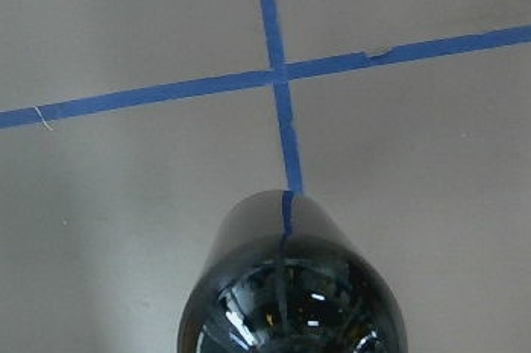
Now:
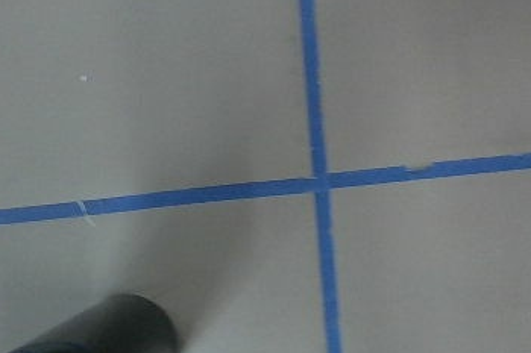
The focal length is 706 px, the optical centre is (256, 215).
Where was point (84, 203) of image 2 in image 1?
[39, 109]
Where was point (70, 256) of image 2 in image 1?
[32, 164]
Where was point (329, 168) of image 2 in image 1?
[287, 59]
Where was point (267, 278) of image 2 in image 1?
[231, 174]
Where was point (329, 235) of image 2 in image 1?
[291, 128]
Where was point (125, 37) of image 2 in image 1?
out of view
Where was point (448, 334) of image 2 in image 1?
[413, 220]
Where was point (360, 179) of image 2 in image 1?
[319, 68]
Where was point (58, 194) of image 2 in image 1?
[14, 101]
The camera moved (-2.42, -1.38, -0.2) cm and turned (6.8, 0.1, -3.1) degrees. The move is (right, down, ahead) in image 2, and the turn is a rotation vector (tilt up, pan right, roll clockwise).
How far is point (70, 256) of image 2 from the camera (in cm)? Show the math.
In image 1: (32, 164)
Lens distortion: small
Corrected for the turn = (32, 164) rotated by (-6.8, -0.1, 3.1) degrees = (32, 236)
Parallax in x = 32 - 70 = -38 px
Pixels from centre = 32 - 256 = -224 px
Depth = (focal length * move right - pixels from centre * move ahead) / parallax = (706 * (-2.42) - (-224) * (-0.2)) / (-38) = (-1708.52 - 44.8) / (-38) = -1753.32 / (-38) = 46.1 cm
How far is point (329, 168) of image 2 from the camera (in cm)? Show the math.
In image 1: (287, 59)
Lens distortion: small
Corrected for the turn = (287, 59) rotated by (-6.8, -0.1, 3.1) degrees = (291, 147)
Parallax in x = 291 - 329 = -38 px
Pixels from centre = 291 - 256 = 35 px
Depth = (focal length * move right - pixels from centre * move ahead) / parallax = (706 * (-2.42) - 35 * (-0.2)) / (-38) = (-1708.52 - (-7)) / (-38) = -1701.52 / (-38) = 44.8 cm
